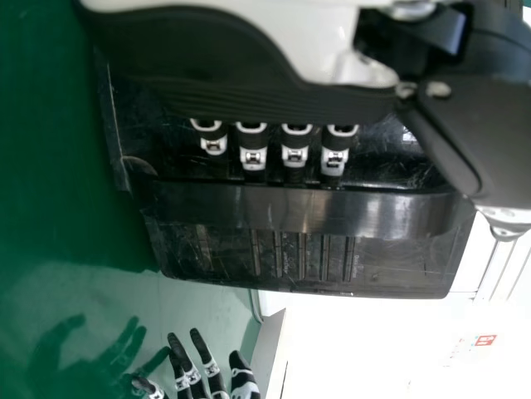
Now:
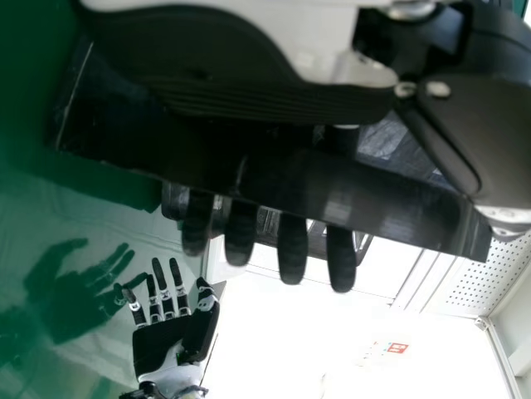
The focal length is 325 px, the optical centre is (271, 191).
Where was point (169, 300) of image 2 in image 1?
[198, 383]
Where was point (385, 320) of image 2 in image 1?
[468, 315]
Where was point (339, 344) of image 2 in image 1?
[421, 349]
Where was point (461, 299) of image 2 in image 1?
out of view
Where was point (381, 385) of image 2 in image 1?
[471, 383]
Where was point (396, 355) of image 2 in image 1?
[484, 347]
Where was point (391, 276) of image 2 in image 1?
[469, 267]
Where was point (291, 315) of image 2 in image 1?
[363, 329]
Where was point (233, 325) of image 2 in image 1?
[301, 349]
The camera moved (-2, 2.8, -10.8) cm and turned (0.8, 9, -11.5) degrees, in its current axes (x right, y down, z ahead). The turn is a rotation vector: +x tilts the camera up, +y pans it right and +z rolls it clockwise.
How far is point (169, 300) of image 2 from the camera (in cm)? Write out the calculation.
In image 1: (198, 383)
Lens distortion: too large to triangulate
Depth ~ 34.7 cm
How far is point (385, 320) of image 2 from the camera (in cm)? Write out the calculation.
In image 1: (468, 315)
Lens distortion: too large to triangulate
Depth ~ 80.5 cm
